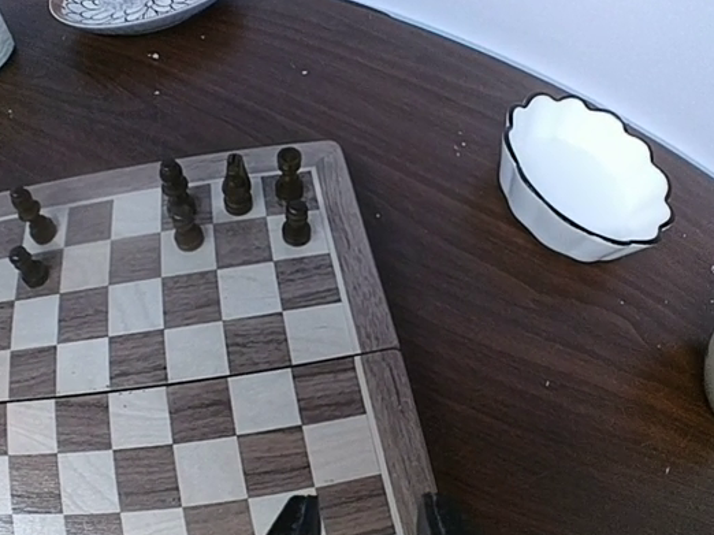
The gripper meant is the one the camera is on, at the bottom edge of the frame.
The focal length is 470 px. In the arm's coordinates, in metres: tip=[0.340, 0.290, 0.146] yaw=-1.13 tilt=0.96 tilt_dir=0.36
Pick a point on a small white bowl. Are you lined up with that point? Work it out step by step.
Small white bowl: pixel (582, 182)
Spot straight below the gripper: (342, 518)
Offset right in the image: about 0.186 m
Offset up in the image: about 0.225 m
Image right, in the arm's axes = (cos(yaw), sin(yaw)) = (cos(-1.13), sin(-1.13)) = (0.427, -0.904)
Image up, in the arm's axes = (-sin(yaw), cos(yaw)) = (0.904, 0.427)
Move = offset right * image right + offset up * image up = 0.186 * (0.427, -0.904) + 0.225 * (0.904, 0.427) = (0.283, -0.072) m
Goal = tip + move = (0.340, 0.290) + (0.283, -0.072) = (0.623, 0.218) m
Distance to move = sqrt(0.283^2 + (-0.072)^2) = 0.292 m
Lined up (within 0.02 m)? 0.292 >= 0.02, so no
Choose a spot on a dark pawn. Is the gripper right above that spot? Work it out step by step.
Dark pawn: pixel (41, 226)
Spot straight below the gripper: (342, 518)
Offset right in the image: about -0.176 m
Offset up in the image: about 0.135 m
Image right, in the arm's axes = (cos(yaw), sin(yaw)) = (cos(-1.13), sin(-1.13)) = (0.427, -0.904)
Image up, in the arm's axes = (-sin(yaw), cos(yaw)) = (0.904, 0.427)
Move = offset right * image right + offset up * image up = -0.176 * (0.427, -0.904) + 0.135 * (0.904, 0.427) = (0.047, 0.217) m
Goal = tip + move = (0.340, 0.290) + (0.047, 0.217) = (0.387, 0.507) m
Distance to move = sqrt(0.047^2 + 0.217^2) = 0.222 m
Lined up (within 0.02 m)? 0.222 >= 0.02, so no
